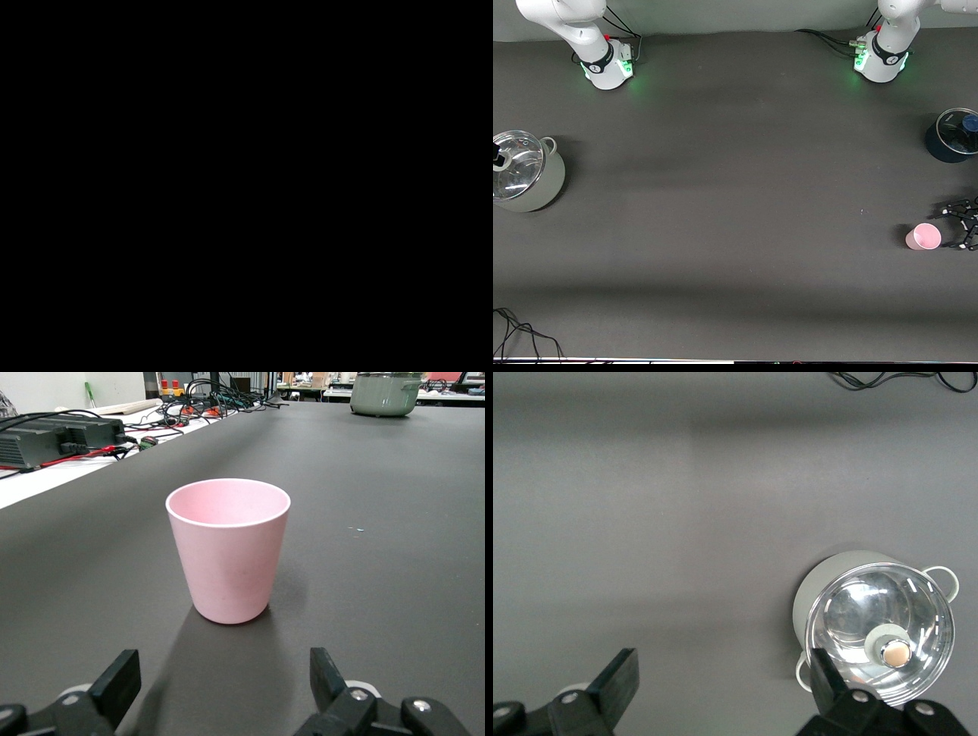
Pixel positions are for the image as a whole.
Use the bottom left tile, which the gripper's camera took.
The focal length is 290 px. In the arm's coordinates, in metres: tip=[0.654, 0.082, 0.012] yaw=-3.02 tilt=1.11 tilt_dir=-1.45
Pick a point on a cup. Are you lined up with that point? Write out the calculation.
Cup: at (226, 549)
Spot straight below the gripper: (227, 676)
Gap right in the picture ≈ 0.002 m
Gap up in the picture ≈ 0.030 m
Picture right, in the arm's axes = (cos(yaw), sin(yaw)) = (cos(-3.02), sin(-3.02)) = (-0.993, -0.121)
Picture up, in the arm's axes = (-sin(yaw), cos(yaw)) = (0.121, -0.993)
Move = gap right × picture right + gap up × picture up = 0.002 × (-0.993, -0.121) + 0.030 × (0.121, -0.993) = (0.002, -0.030) m
Goal = tip + move = (0.654, 0.082) + (0.002, -0.030) = (0.656, 0.052) m
Length of the move = √(0.002² + (-0.030)²) = 0.030 m
Lined up (within 0.02 m)? 0.030 ≥ 0.02, so no
